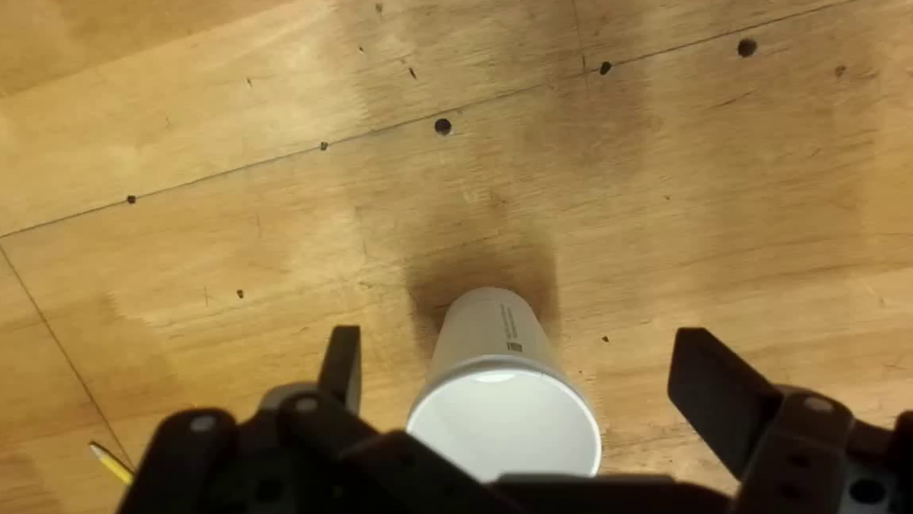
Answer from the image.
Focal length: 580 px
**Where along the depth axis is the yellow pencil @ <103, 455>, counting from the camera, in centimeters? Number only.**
44.1

